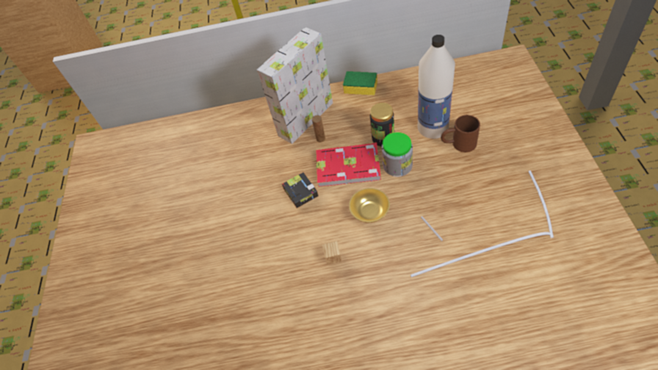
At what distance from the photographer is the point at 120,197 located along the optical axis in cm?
142.7

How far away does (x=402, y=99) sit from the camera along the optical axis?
4.952 feet

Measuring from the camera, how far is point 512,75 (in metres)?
1.508

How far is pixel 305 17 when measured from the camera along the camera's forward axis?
1581 mm

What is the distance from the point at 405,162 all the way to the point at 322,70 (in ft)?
1.196

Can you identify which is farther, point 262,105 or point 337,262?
point 262,105

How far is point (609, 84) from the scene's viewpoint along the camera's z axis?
2.301 m

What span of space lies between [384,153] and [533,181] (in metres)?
0.387

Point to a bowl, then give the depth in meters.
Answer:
[369, 205], 1.298 meters

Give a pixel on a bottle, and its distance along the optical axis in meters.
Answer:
[435, 89], 1.253 meters

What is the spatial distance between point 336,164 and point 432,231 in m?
0.323

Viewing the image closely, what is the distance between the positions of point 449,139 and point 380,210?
0.995 feet

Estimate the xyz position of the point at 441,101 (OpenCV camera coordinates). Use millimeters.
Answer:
(291, -215, 1289)

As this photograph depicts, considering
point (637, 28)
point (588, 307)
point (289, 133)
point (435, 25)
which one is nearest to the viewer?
point (588, 307)

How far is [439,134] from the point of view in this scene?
4.573 ft

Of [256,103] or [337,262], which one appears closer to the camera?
[337,262]

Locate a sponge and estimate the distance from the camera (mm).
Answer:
[360,83], 1519 mm

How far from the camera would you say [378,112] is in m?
1.328

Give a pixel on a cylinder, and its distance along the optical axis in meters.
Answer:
(318, 128), 1.404 meters

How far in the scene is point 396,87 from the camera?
1542 millimetres

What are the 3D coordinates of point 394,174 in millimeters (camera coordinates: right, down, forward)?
(175, -28, 1330)
